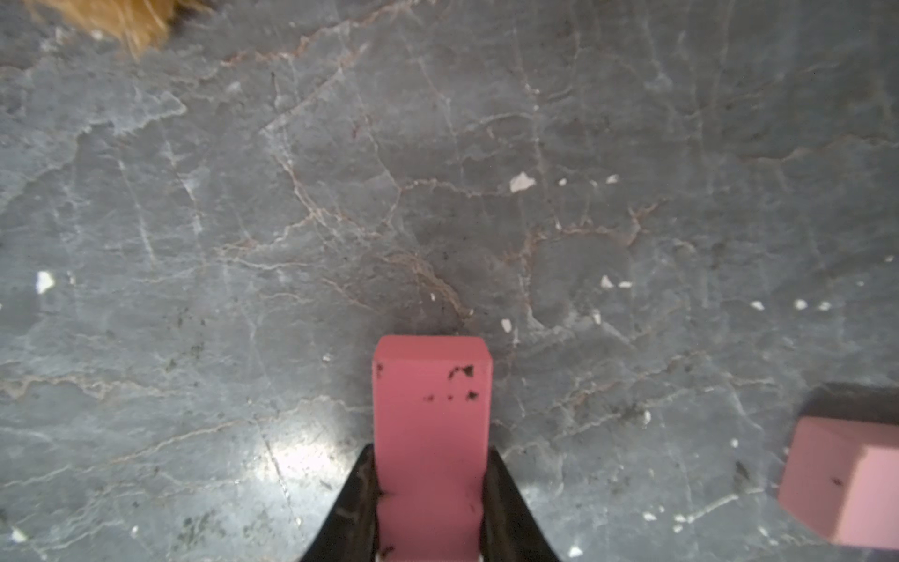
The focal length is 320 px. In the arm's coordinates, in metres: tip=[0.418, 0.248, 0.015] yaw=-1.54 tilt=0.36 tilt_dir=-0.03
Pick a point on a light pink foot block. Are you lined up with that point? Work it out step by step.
Light pink foot block: pixel (432, 375)
Spot straight below the gripper: (435, 461)
Error right in the image ≈ -0.001 m
Error up in the image ≈ 0.029 m
Image right, in the arm's axes = (cos(yaw), sin(yaw)) = (cos(-1.54), sin(-1.54)) = (0.031, -1.000)
Image up, in the arm's axes = (-sin(yaw), cos(yaw)) = (1.000, 0.031)
Move = error right · image right + error up · image up = -0.001 · (0.031, -1.000) + 0.029 · (1.000, 0.031) = (0.029, 0.002) m
New position = tip + move = (0.418, 0.248) + (0.029, 0.002) = (0.447, 0.250) m
Distance to move = √(0.029² + 0.002²) = 0.029 m
Lined up (within 0.02 m)? 0.029 ≥ 0.02, so no
